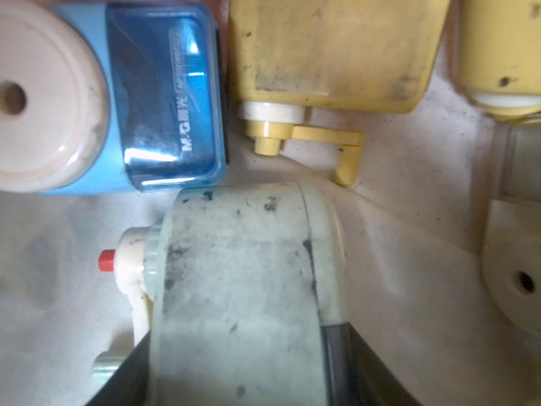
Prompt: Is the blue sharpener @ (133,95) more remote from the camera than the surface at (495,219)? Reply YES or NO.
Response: NO.

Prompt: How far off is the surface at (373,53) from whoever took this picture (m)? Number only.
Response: 0.089

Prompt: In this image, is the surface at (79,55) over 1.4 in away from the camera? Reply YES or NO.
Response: YES.

